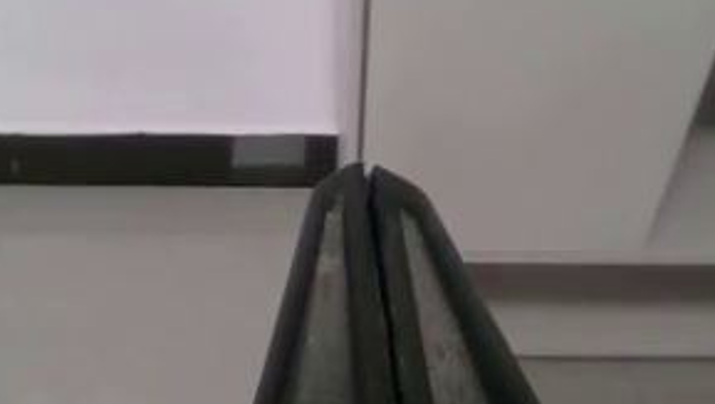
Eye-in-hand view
Query: delta depth the surface at (614, 353) vs the surface at (486, 135) (centimetres)? No need to be exact. Just the number.
Result: 19
